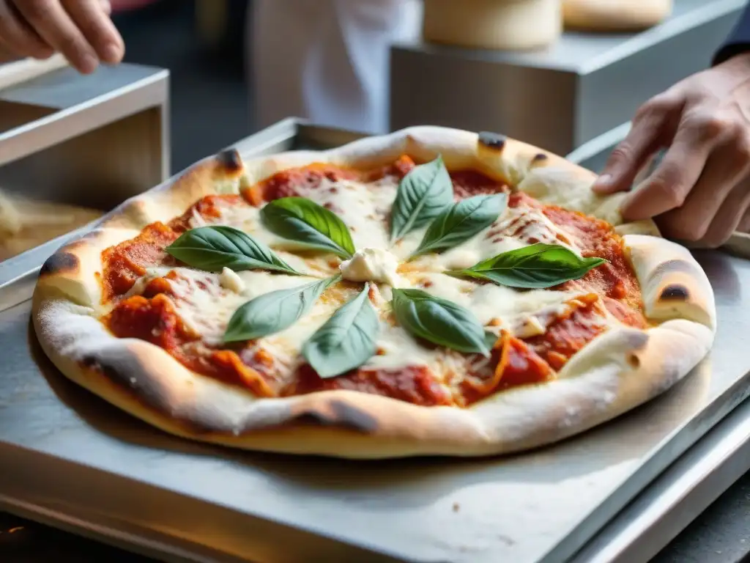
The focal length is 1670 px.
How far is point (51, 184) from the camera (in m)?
1.084
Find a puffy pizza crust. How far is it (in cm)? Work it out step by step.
Pixel: (374, 416)
Opposite edges: (38, 332), (715, 321)
Size in the image = sqrt((715 - 38)**2 + (332 - 321)**2) = 677 px
Actual size ~ 29.8 cm
Depth = focal length * actual size / size in the image = 1670 * 29.8 / 677 = 73.5 cm
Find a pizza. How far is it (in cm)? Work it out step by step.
Pixel: (374, 300)
Opposite edges: (33, 305), (710, 300)
Size in the image = sqrt((710 - 33)**2 + (305 - 300)**2) = 677 px
Actual size ~ 31.7 cm
Depth = focal length * actual size / size in the image = 1670 * 31.7 / 677 = 78.2 cm
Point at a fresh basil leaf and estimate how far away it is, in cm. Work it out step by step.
Pixel: (532, 267)
Opposite edges: (445, 273), (606, 260)
Size in the image = sqrt((606 - 445)**2 + (273 - 260)**2) = 162 px
Actual size ~ 7.7 cm
Depth = focal length * actual size / size in the image = 1670 * 7.7 / 162 = 79.4 cm
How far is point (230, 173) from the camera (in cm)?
91.6
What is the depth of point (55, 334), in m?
0.761
